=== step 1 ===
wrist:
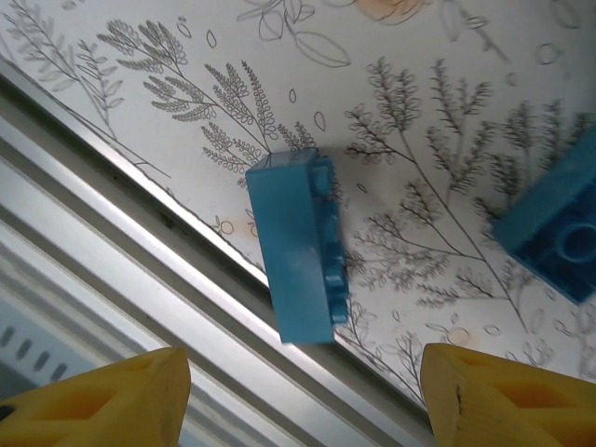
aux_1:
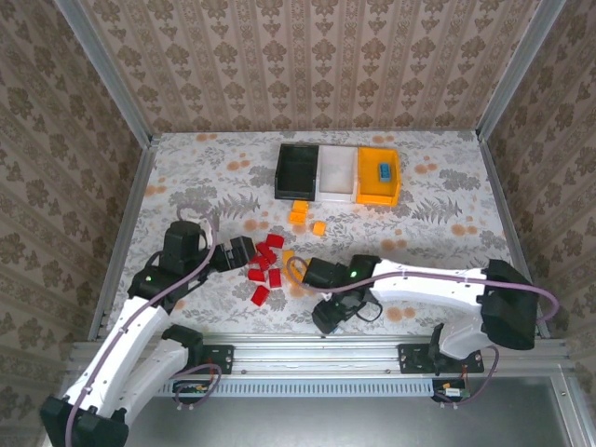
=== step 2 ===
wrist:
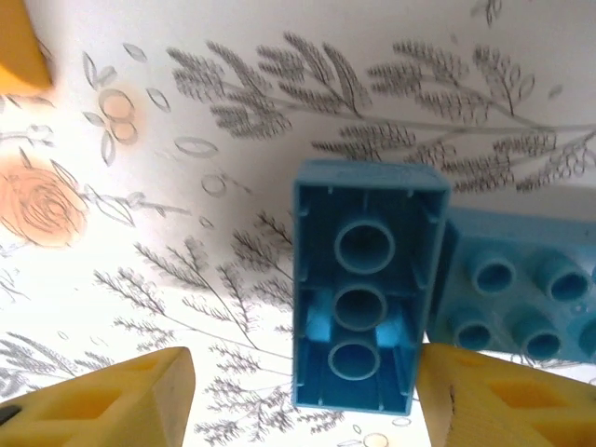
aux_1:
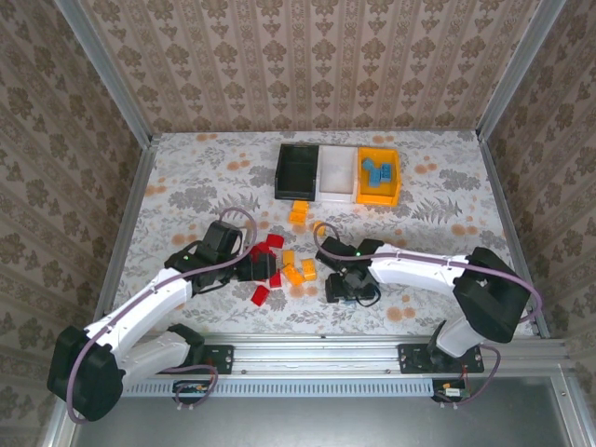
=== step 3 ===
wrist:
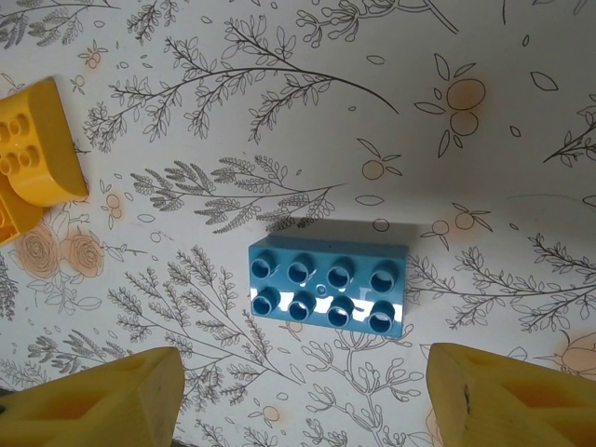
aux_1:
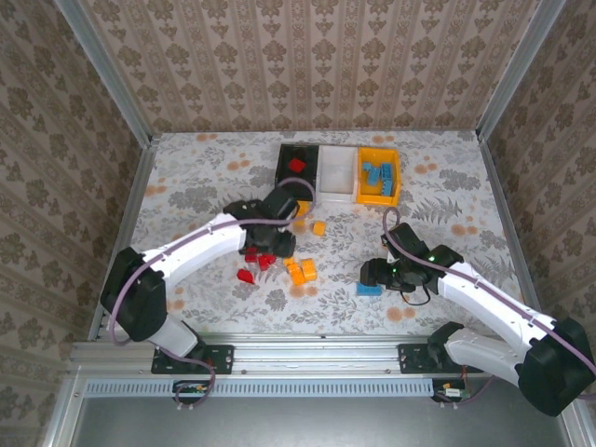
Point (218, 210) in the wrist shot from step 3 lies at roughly 7 in from the camera.
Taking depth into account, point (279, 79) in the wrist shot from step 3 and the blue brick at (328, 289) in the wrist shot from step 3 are 3 in apart.
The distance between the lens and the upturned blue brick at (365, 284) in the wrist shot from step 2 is 3 in.
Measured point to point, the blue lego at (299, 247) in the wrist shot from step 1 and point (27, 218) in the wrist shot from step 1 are 5 in apart.
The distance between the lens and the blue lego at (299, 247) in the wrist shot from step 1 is 5 in.
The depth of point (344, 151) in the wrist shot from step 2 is 4 in.
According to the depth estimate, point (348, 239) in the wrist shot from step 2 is 3 in from the camera.
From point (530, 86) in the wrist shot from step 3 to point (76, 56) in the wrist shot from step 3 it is 8 in.
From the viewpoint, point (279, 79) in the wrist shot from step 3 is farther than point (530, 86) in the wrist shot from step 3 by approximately 1 in.
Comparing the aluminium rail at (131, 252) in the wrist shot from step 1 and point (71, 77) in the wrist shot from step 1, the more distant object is the aluminium rail at (131, 252) in the wrist shot from step 1.
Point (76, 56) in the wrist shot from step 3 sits 7 in from the camera.
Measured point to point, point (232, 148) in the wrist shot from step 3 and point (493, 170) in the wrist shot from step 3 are 4 in apart.
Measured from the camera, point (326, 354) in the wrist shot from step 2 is 4 in away.
